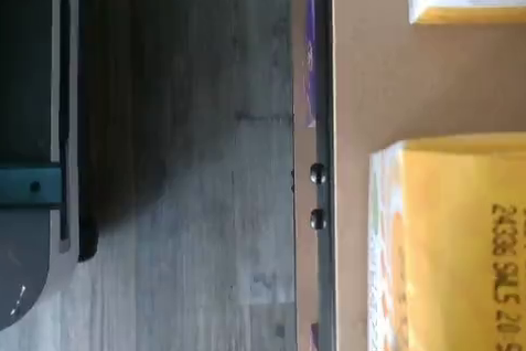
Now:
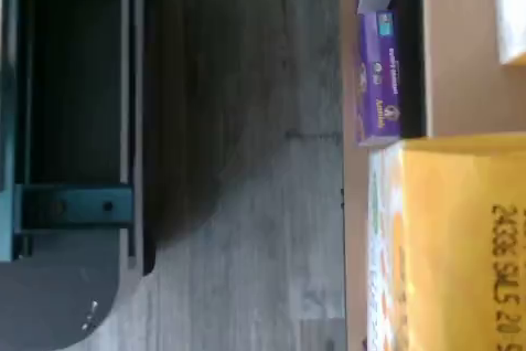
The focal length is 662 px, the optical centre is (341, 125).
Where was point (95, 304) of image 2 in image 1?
[23, 288]
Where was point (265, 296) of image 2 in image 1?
[214, 280]
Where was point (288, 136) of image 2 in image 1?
[238, 117]
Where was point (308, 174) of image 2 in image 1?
[258, 157]
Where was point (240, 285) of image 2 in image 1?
[188, 269]
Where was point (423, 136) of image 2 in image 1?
[331, 100]
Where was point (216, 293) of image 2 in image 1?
[163, 277]
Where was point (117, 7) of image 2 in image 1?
out of view
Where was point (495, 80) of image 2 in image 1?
[404, 40]
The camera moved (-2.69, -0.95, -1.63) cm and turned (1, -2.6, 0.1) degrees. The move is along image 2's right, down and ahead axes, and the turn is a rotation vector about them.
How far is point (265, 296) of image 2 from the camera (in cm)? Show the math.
Same point in image 1: (214, 280)
Lens distortion: small
Without the rotation = (214, 280) rotated by (-1, 2.6, -0.1) degrees = (245, 291)
Parallax in x = 245 − 265 = -20 px
Pixels from centre = 245 − 341 = -96 px
Depth = (focal length × move right − pixels from centre × move ahead) / parallax = (662 × (-2.69) − (-96) × (-1.63)) / (-20) = (-1780.78 − 156.48) / (-20) = -1937.26 / (-20) = 96.9 cm
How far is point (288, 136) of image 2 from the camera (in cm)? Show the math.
Same point in image 1: (238, 117)
Lens distortion: small
Without the rotation = (238, 117) rotated by (-1, 2.6, -0.1) degrees = (269, 129)
Parallax in x = 269 − 288 = -19 px
Pixels from centre = 269 − 341 = -72 px
Depth = (focal length × move right − pixels from centre × move ahead) / parallax = (662 × (-2.69) − (-72) × (-1.63)) / (-19) = (-1780.78 − 117.36) / (-19) = -1898.14 / (-19) = 99.9 cm
